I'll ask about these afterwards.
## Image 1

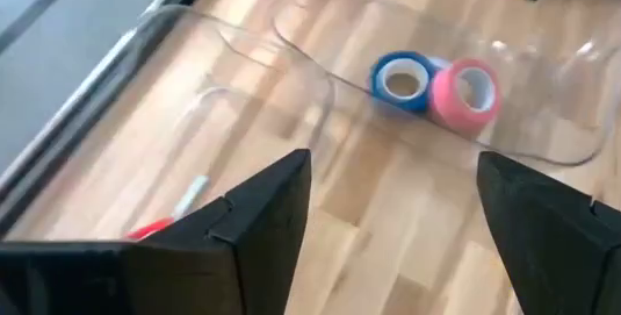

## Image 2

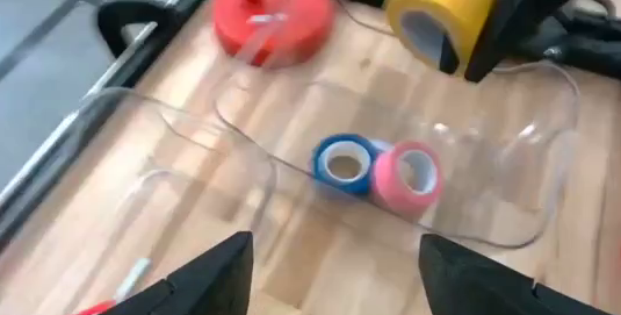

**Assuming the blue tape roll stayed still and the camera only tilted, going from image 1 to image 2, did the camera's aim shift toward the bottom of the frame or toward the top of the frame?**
toward the top of the frame

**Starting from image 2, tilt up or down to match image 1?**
down

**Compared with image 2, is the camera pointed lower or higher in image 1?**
lower

